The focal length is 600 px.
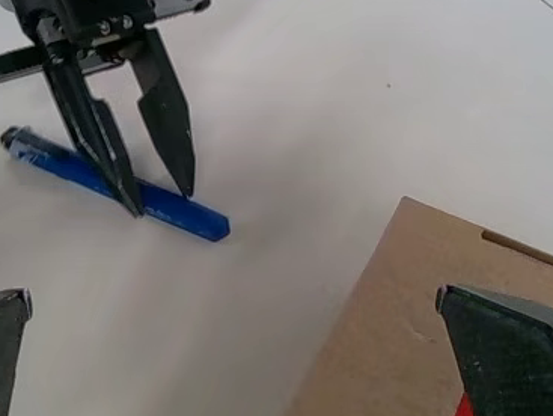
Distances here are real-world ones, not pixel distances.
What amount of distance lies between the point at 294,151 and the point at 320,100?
44 millimetres

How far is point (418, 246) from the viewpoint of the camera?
0.195 metres

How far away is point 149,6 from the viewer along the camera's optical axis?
255 millimetres

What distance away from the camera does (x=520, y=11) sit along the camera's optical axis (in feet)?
1.318

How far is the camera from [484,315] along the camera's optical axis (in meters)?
0.092

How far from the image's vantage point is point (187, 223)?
256 millimetres

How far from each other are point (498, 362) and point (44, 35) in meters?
0.212

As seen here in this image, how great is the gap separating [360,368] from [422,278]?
1.49 inches

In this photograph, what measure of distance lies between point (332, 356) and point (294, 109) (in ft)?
0.582

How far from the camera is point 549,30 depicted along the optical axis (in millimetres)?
389

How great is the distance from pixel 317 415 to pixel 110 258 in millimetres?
126

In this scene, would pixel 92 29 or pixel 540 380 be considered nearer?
pixel 540 380

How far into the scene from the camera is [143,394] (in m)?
0.207

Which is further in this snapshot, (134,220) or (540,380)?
(134,220)

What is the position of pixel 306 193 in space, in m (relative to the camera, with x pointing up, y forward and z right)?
(0.006, 0.280, 0.013)

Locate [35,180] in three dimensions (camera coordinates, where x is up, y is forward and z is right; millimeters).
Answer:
(13, 272, -113)

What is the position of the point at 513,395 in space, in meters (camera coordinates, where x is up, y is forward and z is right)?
(-0.026, 0.083, 0.032)

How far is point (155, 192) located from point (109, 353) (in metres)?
0.079

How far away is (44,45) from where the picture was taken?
0.775ft

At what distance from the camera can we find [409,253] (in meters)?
0.193
